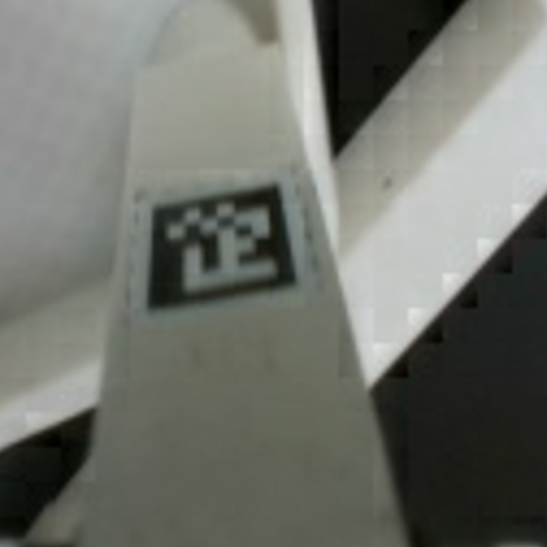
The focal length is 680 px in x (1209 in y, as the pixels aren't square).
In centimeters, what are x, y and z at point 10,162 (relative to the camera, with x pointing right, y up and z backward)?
(-6.0, 1.4, -15.1)

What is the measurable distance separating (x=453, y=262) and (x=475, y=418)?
2.18 inches

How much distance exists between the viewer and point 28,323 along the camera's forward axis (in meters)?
0.160

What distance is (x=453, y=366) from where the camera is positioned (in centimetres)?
20.5

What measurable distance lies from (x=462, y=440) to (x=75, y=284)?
4.64 inches

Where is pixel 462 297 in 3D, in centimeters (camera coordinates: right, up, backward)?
(5.3, -0.4, -19.9)

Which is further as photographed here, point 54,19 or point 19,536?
point 19,536

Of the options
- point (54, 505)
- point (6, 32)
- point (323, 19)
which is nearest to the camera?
point (6, 32)

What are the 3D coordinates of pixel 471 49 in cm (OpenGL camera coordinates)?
(4.6, 2.9, -16.5)

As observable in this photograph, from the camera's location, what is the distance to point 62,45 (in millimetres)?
146

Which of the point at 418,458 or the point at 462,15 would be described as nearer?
the point at 462,15

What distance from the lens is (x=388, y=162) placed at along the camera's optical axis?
16.8cm

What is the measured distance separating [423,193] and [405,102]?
2.2cm

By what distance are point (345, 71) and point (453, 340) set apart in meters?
0.057

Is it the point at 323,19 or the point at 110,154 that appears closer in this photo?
the point at 110,154

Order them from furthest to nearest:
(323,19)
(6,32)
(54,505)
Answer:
(54,505)
(323,19)
(6,32)

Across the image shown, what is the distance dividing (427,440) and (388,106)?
0.062 meters

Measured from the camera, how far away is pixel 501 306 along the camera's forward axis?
20.1 cm

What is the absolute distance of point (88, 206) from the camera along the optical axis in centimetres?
15.5

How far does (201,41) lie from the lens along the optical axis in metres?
0.141

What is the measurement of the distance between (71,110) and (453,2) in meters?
0.096

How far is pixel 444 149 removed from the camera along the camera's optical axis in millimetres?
157

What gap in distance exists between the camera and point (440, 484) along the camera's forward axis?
0.706ft
